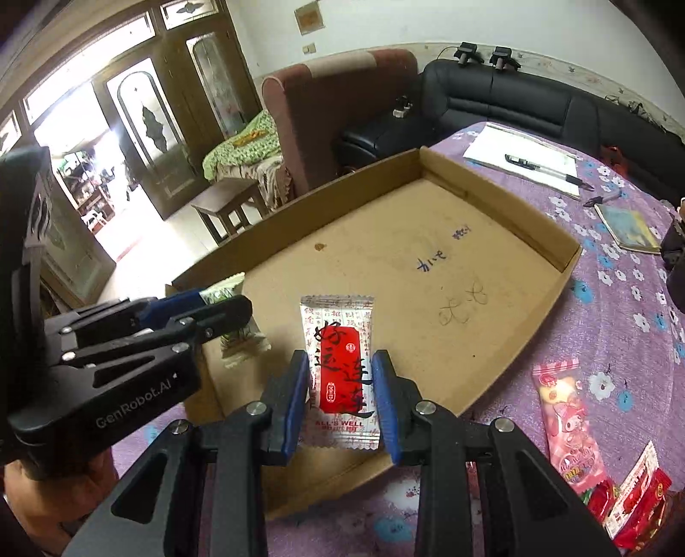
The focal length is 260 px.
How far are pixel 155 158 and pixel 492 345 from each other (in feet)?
10.008

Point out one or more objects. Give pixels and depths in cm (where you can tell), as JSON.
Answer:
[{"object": "box floor", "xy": [407, 274], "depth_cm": 20.3}, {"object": "green packet", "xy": [242, 339], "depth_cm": 15.6}, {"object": "booklet", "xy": [629, 227]}, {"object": "purple flowered tablecloth", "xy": [621, 309]}, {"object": "red label", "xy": [341, 364], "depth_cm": 11.4}, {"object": "pink snack packet", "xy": [565, 420]}]

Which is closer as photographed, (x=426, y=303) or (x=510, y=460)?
(x=510, y=460)

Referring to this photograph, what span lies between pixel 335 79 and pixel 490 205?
3.761 feet

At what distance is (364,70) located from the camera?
981 millimetres

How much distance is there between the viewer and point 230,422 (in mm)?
67

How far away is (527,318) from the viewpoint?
0.512 ft

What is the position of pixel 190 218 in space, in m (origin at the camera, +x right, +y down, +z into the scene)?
(-1.419, -0.659, 2.139)

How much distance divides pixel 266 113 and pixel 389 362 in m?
2.675

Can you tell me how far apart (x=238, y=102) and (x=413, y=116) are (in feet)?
7.520

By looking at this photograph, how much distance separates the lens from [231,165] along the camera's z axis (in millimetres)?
1655

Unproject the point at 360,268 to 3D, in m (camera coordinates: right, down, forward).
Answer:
(0.016, -0.017, 0.218)

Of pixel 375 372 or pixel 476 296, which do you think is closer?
pixel 375 372

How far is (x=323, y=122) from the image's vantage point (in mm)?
1049

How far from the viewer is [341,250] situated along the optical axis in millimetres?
234

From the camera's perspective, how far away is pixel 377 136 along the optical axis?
1.033m

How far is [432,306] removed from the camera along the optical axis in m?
0.183

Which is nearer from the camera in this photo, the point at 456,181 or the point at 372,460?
the point at 372,460
